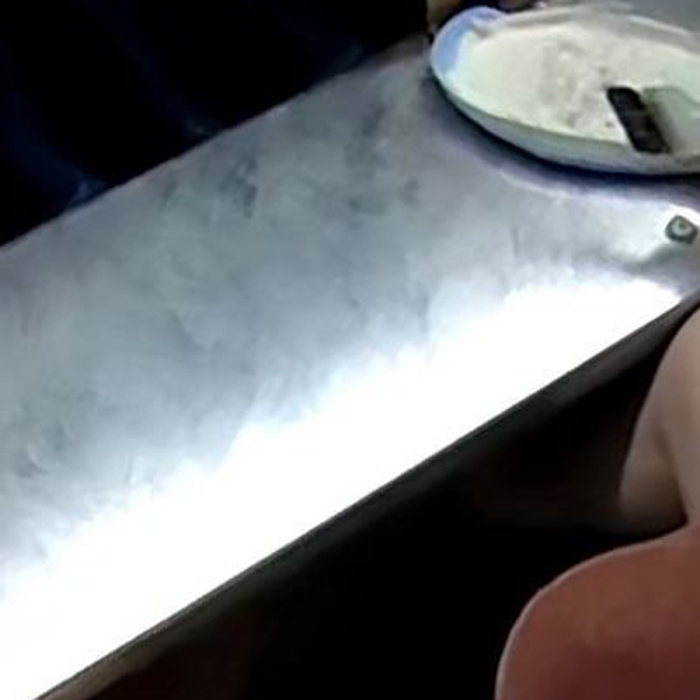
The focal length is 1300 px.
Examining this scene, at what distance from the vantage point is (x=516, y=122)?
29.56 inches

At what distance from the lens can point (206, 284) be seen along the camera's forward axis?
0.724 m

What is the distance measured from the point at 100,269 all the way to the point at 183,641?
0.694 feet

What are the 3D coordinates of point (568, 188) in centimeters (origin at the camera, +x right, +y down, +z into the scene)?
(12.8, -9.4, 76.2)

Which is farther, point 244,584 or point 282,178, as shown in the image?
point 282,178

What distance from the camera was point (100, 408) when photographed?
70.8 cm

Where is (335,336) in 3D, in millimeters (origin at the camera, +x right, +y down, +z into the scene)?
(-8, -7, 709)

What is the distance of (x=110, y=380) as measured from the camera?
0.710 metres

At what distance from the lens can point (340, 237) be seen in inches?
28.75

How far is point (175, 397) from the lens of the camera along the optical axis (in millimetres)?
706

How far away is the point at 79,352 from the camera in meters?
0.719

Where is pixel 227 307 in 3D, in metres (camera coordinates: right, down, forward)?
(-0.066, -0.023, 0.719)

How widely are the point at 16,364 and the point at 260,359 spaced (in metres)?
0.133

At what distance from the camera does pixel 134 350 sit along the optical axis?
717mm

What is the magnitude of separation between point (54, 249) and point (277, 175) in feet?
0.436

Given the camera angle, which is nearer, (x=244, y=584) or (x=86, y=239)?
(x=244, y=584)

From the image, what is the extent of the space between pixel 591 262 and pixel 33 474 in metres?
0.333

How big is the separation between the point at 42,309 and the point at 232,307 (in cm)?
10.7

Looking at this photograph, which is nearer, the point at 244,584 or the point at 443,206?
the point at 244,584

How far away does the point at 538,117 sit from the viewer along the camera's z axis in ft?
2.445

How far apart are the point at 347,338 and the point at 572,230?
0.155 metres
